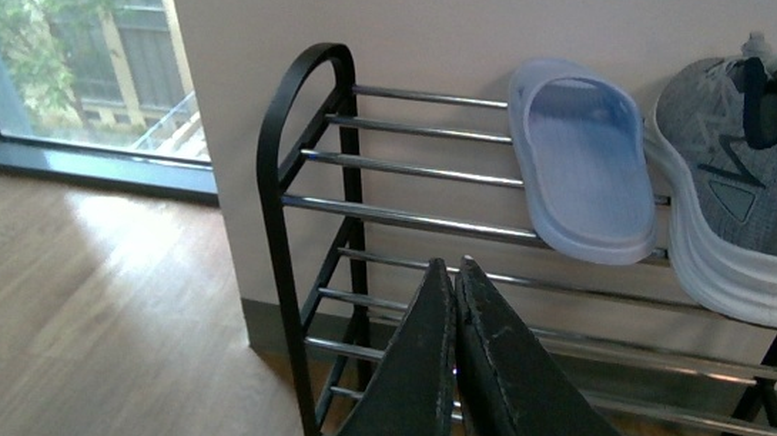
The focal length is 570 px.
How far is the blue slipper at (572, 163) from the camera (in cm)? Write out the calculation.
True span: about 8.7 cm
Endpoints: (521, 172), (643, 152)
Apparent span = sqrt((643 - 521)^2 + (172 - 152)^2) = 124 px
Depth = focal length * true span / apparent span = 570 * 8.7 / 124 = 40.0 cm
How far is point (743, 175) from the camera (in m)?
0.294
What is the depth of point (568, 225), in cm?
34.6
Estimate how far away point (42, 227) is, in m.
1.230
